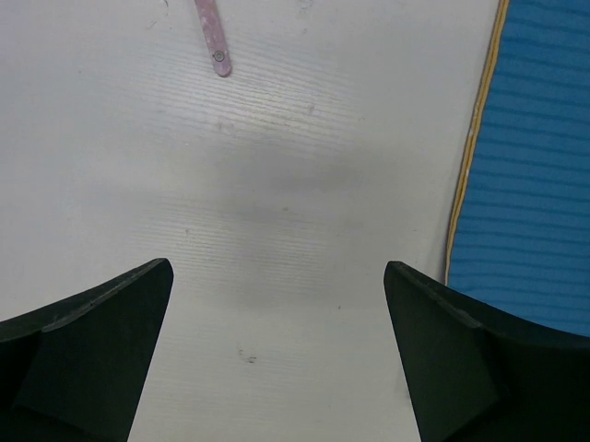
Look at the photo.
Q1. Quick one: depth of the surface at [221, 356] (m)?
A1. Approximately 0.295 m.

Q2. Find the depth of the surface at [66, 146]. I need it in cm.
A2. Approximately 24.7 cm.

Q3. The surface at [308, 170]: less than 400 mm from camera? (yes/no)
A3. Yes.

